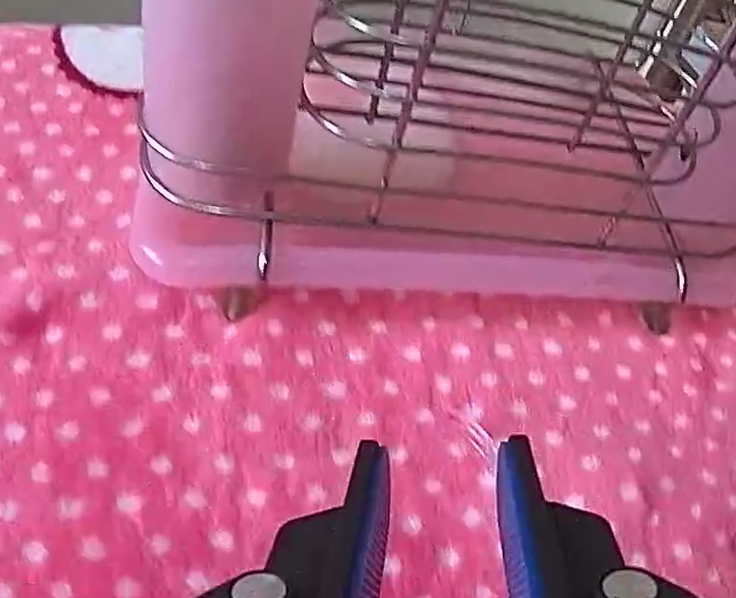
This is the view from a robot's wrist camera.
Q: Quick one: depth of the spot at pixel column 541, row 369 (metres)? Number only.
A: 0.278
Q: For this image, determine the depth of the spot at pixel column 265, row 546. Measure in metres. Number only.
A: 0.212
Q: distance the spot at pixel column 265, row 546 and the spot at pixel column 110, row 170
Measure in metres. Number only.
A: 0.178
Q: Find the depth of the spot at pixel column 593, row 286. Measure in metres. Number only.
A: 0.271
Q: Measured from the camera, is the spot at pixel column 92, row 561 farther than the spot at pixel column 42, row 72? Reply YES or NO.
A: NO.
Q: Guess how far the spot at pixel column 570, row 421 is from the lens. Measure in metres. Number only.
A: 0.263
